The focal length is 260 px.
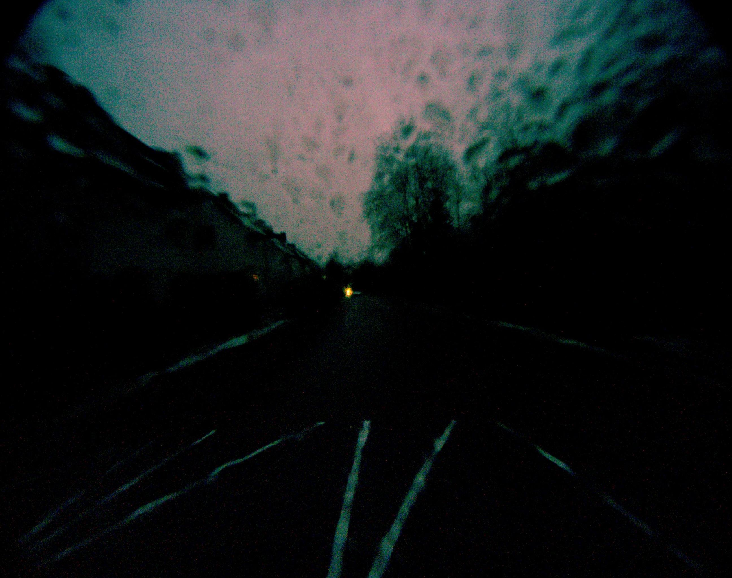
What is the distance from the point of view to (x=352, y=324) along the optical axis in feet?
40.4

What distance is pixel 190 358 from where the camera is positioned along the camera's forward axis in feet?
18.6

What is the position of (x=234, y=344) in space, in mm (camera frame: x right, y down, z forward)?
(-3776, 1506, 7317)

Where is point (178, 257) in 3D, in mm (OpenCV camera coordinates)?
(-10143, -1832, 13827)

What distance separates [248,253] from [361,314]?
785cm

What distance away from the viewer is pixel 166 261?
8871 millimetres

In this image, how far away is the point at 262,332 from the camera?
902 cm

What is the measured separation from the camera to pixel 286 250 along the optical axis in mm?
23585

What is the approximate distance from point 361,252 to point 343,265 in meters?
15.2

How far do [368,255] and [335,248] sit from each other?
16209 millimetres

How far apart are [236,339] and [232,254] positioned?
29.2 ft

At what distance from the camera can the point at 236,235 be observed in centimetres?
1498

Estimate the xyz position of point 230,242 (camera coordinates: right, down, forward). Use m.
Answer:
(-8.01, -2.90, 15.00)

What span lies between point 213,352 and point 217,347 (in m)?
0.78

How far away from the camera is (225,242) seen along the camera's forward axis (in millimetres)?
14994

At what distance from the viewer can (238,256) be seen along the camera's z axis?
15046mm

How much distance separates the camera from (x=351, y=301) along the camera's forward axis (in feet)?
110
